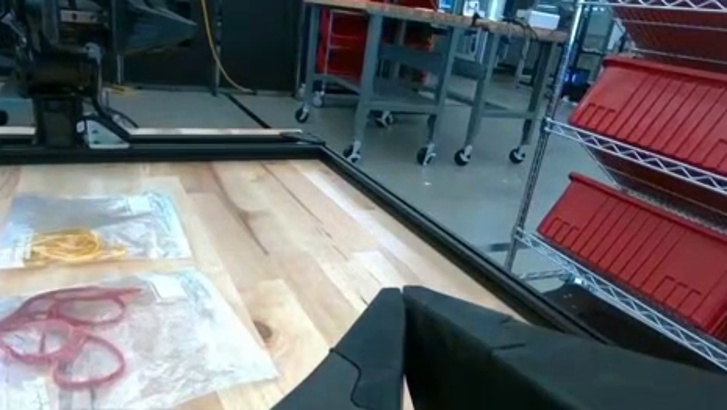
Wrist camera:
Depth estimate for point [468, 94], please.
Approximately 176.0 inches
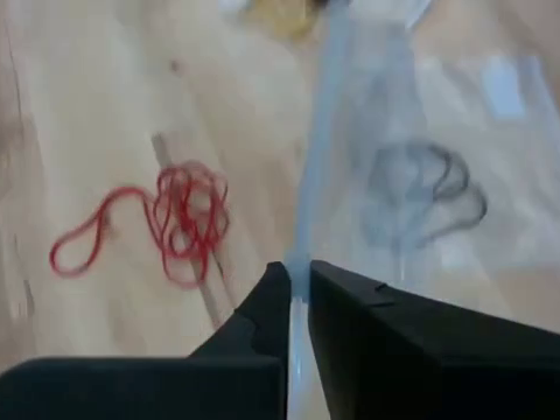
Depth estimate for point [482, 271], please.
Approximately 9.6 inches
